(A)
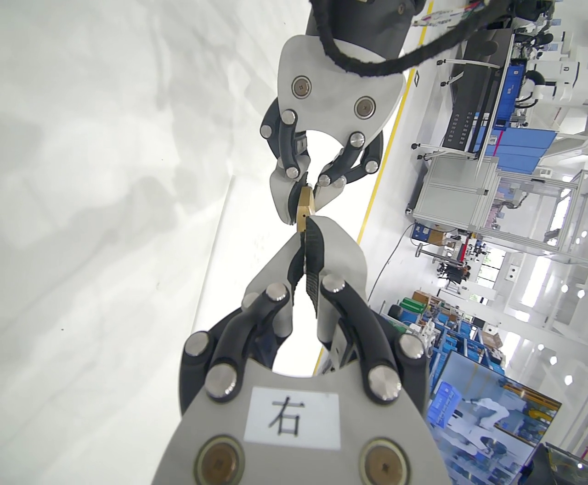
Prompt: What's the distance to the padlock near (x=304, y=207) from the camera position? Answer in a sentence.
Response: From the viewpoint of this photo, the padlock near (x=304, y=207) is 0.15 meters away.

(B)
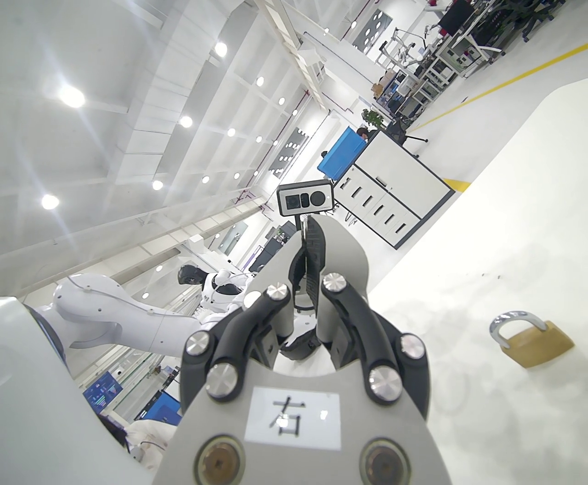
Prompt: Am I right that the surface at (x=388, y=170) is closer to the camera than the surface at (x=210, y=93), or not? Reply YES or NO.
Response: YES.

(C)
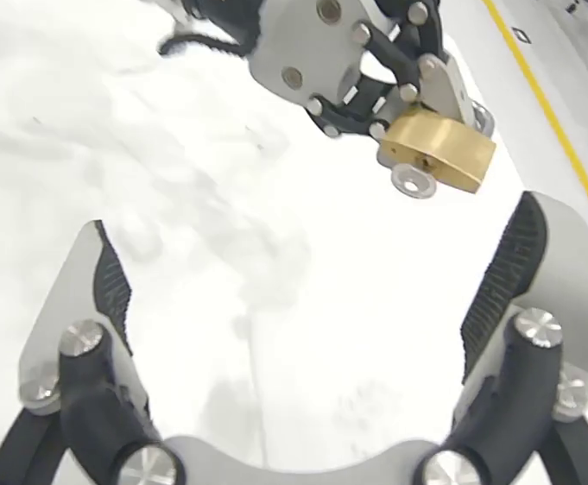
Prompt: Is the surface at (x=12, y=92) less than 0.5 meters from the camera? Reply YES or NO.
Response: YES.

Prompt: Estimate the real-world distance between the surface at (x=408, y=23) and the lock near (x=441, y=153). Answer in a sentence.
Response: The distance from the surface at (x=408, y=23) to the lock near (x=441, y=153) is 0.06 meters.

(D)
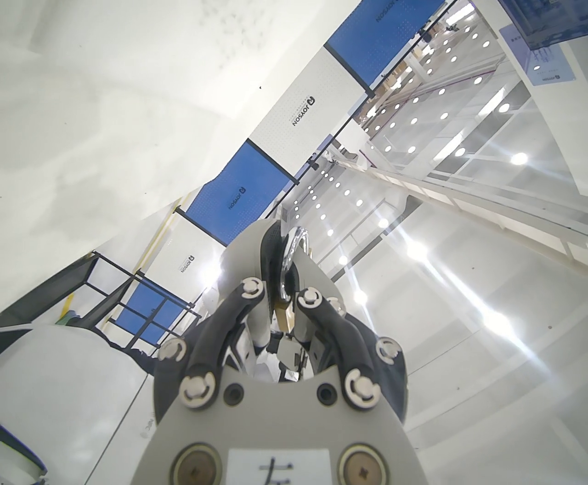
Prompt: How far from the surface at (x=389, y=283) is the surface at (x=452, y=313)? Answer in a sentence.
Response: The distance separating the surface at (x=452, y=313) and the surface at (x=389, y=283) is roughly 2.29 meters.

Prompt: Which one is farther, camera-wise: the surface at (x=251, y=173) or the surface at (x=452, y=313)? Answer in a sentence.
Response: Between the surface at (x=251, y=173) and the surface at (x=452, y=313), the object deeper in the scene is the surface at (x=452, y=313).

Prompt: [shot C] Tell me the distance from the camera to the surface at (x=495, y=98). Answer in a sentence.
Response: The surface at (x=495, y=98) has a depth from the camera of 1.91 meters.

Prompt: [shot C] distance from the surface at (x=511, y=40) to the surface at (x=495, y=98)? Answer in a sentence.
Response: The real-world distance between the surface at (x=511, y=40) and the surface at (x=495, y=98) is approximately 0.63 meters.

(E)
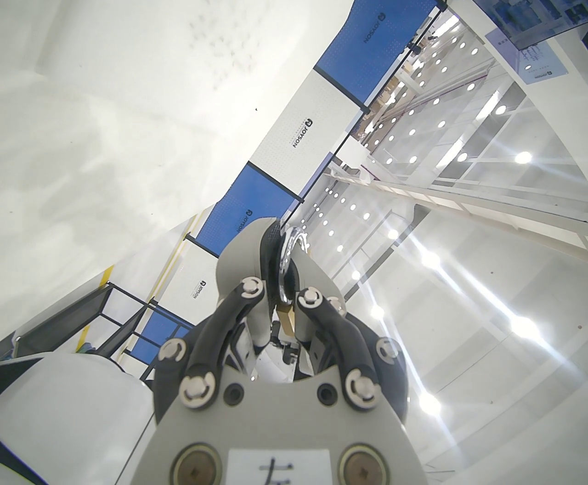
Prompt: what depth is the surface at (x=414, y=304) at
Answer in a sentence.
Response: From the lens, the surface at (x=414, y=304) is about 7.91 meters away.

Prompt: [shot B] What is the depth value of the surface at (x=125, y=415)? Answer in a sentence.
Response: Measured from the camera, the surface at (x=125, y=415) is 3.92 meters away.

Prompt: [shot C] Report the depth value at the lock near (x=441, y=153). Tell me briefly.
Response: The lock near (x=441, y=153) sits 0.17 meters from the camera.

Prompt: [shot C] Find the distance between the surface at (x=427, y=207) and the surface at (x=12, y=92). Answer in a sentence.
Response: The actual distance between the surface at (x=427, y=207) and the surface at (x=12, y=92) is close to 0.40 meters.

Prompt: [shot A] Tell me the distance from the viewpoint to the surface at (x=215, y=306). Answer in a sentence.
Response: Relative to the camera, the surface at (x=215, y=306) sits at a depth of 0.31 meters.

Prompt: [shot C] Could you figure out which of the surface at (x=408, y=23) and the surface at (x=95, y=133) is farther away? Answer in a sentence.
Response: When the surface at (x=408, y=23) and the surface at (x=95, y=133) are compared by camera distance, the farther is the surface at (x=95, y=133).

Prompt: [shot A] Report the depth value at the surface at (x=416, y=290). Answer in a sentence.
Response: By my estimate, the surface at (x=416, y=290) is 5.43 meters from the camera.

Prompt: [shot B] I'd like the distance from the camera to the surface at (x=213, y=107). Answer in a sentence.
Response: From the lens, the surface at (x=213, y=107) is about 3.98 meters away.

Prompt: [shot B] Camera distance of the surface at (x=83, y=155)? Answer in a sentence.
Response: The camera is separated from the surface at (x=83, y=155) by 2.72 meters.

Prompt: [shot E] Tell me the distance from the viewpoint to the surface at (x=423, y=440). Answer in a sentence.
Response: The picture puts the surface at (x=423, y=440) at a depth of 6.15 meters.

